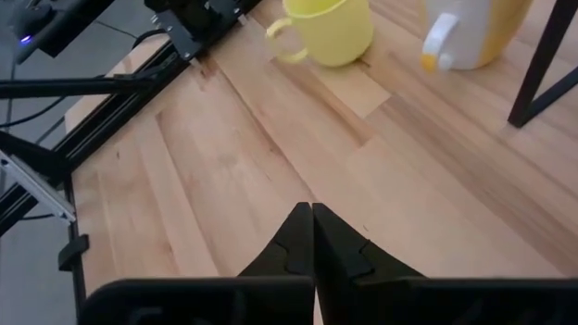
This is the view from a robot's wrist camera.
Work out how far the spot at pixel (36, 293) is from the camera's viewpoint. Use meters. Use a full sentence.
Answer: From the viewpoint of this photo, the spot at pixel (36, 293) is 0.447 meters away.
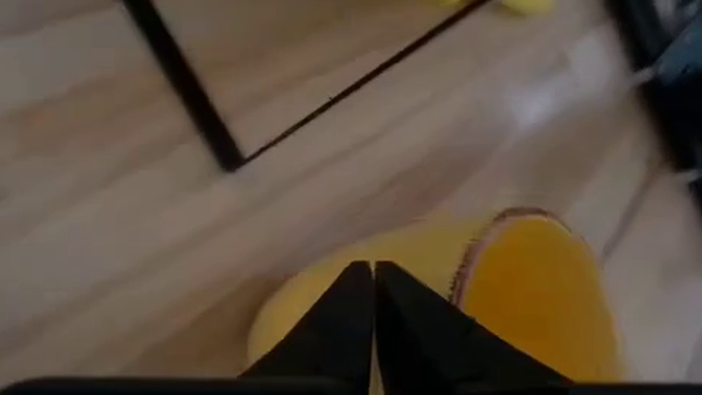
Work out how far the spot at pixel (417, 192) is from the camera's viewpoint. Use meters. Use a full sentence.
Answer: From the viewpoint of this photo, the spot at pixel (417, 192) is 0.257 meters away.
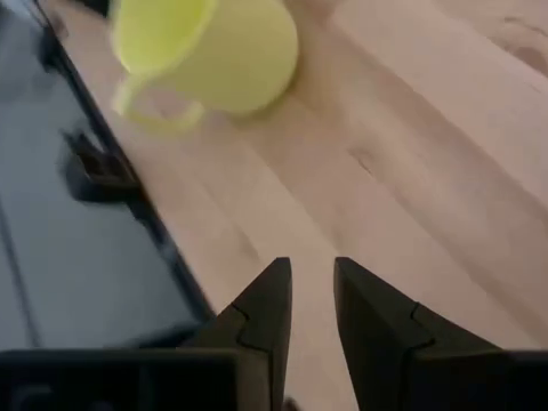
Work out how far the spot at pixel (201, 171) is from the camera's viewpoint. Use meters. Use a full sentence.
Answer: From the viewpoint of this photo, the spot at pixel (201, 171) is 0.287 meters away.
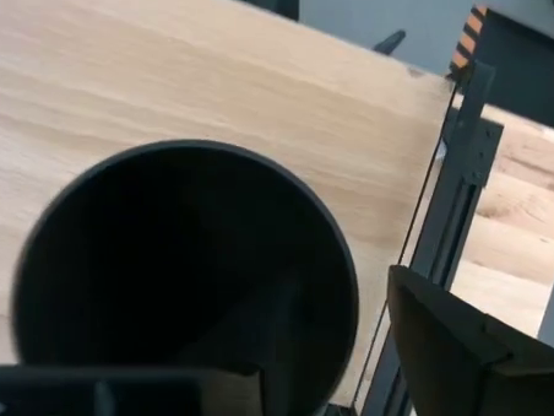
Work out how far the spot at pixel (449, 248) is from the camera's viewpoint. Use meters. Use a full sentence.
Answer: From the viewpoint of this photo, the spot at pixel (449, 248) is 0.342 meters away.
